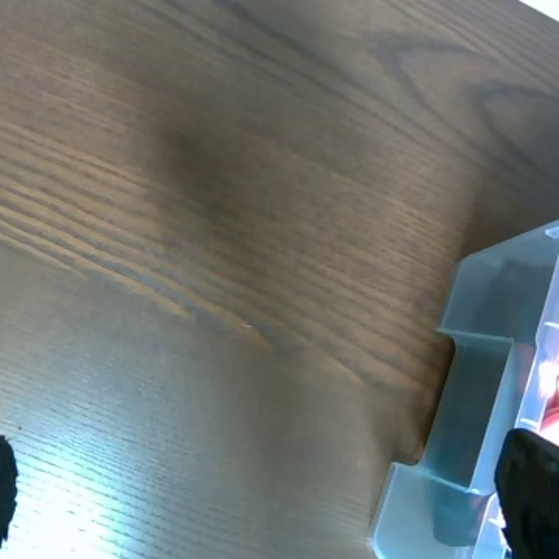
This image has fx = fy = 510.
tool tip to the container seen at (x=516, y=281) along axis:
221 mm
left or right the container seen at (x=516, y=281):
right
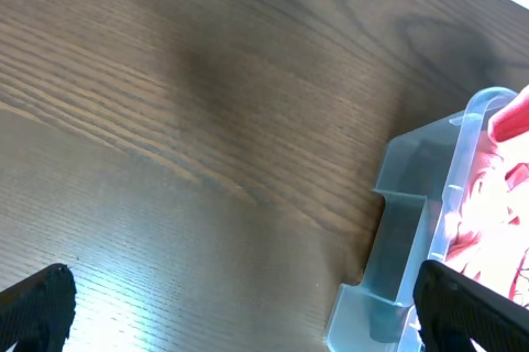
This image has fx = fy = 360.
tool tip to the pink garment seen at (x=528, y=164) along axis:
152 mm
left or right the pink garment seen at (x=528, y=164):
right
